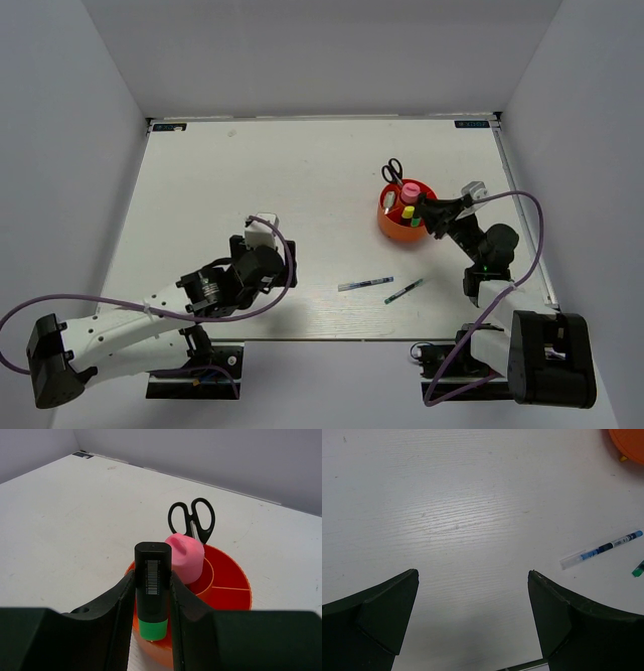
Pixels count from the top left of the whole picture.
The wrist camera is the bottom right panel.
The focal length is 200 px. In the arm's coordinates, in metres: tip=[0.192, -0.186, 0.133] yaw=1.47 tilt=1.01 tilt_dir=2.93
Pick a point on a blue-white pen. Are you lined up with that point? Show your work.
Blue-white pen: pixel (601, 550)
Where the gripper would land if lowered vertically: (460, 574)
Gap right in the picture ≈ 0.207 m
Gap up in the picture ≈ 0.036 m
Picture right, in the arm's axes = (cos(yaw), sin(yaw)) = (cos(1.47), sin(1.47)) = (0.101, 0.995)
Picture up, in the arm's axes = (-sin(yaw), cos(yaw)) = (-0.995, 0.101)
Move = gap right * picture right + gap up * picture up = 0.207 * (0.101, 0.995) + 0.036 * (-0.995, 0.101) = (-0.015, 0.210) m
Target = tip + move = (0.192, -0.186) + (-0.015, 0.210) = (0.177, 0.024) m
Distance to move = sqrt((-0.015)^2 + 0.210^2) = 0.211 m
Lined up (within 0.02 m)? 0.211 >= 0.02, so no
